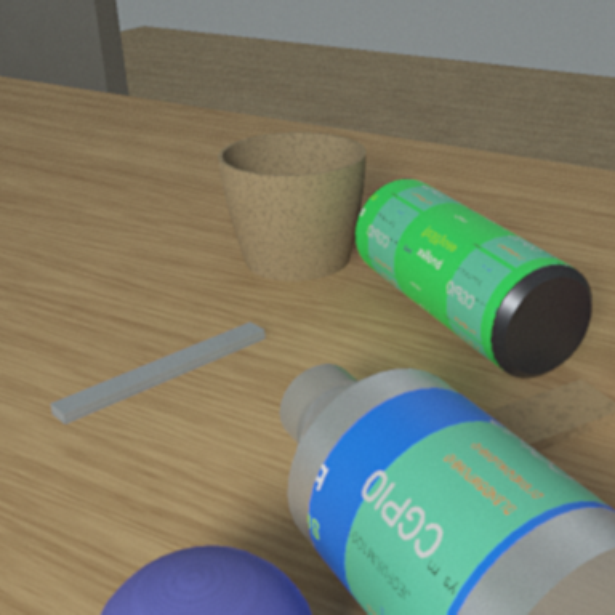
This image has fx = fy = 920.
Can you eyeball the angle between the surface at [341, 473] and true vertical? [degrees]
about 37 deg

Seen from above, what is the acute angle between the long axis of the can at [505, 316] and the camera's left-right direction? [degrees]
about 66 deg

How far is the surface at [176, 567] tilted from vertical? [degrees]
about 76 deg

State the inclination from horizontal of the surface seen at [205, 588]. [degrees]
about 9 deg

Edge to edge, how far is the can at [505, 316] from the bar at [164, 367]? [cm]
about 7 centimeters

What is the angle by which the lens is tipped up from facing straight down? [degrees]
about 63 deg

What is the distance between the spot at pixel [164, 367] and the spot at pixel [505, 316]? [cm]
about 15 centimeters

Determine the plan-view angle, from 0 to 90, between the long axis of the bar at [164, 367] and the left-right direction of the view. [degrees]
about 40 deg

